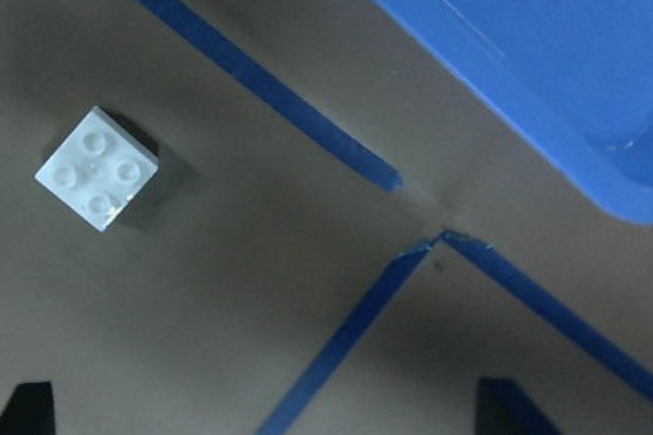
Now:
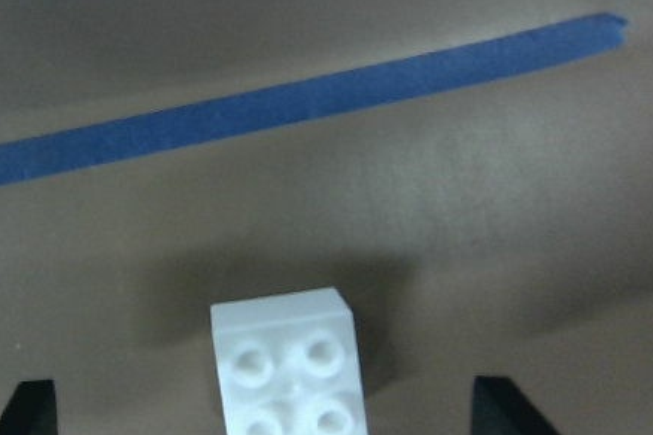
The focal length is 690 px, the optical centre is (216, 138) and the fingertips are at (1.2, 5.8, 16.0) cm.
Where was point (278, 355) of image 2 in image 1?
[106, 152]
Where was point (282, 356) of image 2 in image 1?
[108, 155]
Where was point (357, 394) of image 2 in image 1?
[121, 205]
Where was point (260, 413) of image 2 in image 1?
[71, 167]
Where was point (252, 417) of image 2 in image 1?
[66, 165]
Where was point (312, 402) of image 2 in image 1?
[99, 187]
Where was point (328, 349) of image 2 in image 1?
[130, 174]
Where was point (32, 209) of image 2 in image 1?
out of view
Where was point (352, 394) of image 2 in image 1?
[119, 203]
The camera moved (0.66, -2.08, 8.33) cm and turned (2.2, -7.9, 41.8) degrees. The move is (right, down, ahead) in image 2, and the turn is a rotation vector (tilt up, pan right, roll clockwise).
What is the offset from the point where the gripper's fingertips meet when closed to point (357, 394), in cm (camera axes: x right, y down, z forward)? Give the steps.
Same point in image 1: (121, 205)
Lens distortion: small
Corrected for the turn = (121, 205) rotated by (-2.2, 7.9, -41.8) degrees = (286, 243)
Parallax in y = 243 - 394 = -151 px
Pixels from centre = 243 - 138 = 105 px
Depth = (focal length * move down - pixels from centre * move ahead) / parallax = (690 * (-2.08) - 105 * 8.33) / (-151) = (-1435.2 - 874.65) / (-151) = -2309.85 / (-151) = 15.3 cm
Right of the camera = (x - centre x) * depth / focal length = (357 - 216) * 15.3 / 690 = 3.1 cm
Down from the camera = (y - centre y) * depth / focal length = (394 - 138) * 15.3 / 690 = 5.7 cm
Offset = (right, down, depth) - fingertips = (3.1, 5.7, 15.3) - (1.2, 5.8, 16.0) = (1.9, -0.1, -0.7) cm
Between the fingers? yes
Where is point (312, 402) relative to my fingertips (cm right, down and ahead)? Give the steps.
Same point in image 1: (99, 187)
Lens distortion: small
Corrected for the turn = (99, 187) rotated by (-2.2, 7.9, -41.8) degrees = (258, 243)
Parallax in y = 243 - 402 = -159 px
Pixels from centre = 243 - 138 = 105 px
Depth = (focal length * move down - pixels from centre * move ahead) / parallax = (690 * (-2.08) - 105 * 8.33) / (-159) = (-1435.2 - 874.65) / (-159) = -2309.85 / (-159) = 14.5 cm
Right of the camera = (x - centre x) * depth / focal length = (312 - 216) * 14.5 / 690 = 2.0 cm
Down from the camera = (y - centre y) * depth / focal length = (402 - 138) * 14.5 / 690 = 5.5 cm
Offset = (right, down, depth) - fingertips = (2.0, 5.5, 14.5) - (1.2, 5.8, 16.0) = (0.8, -0.3, -1.5) cm
Between the fingers? yes
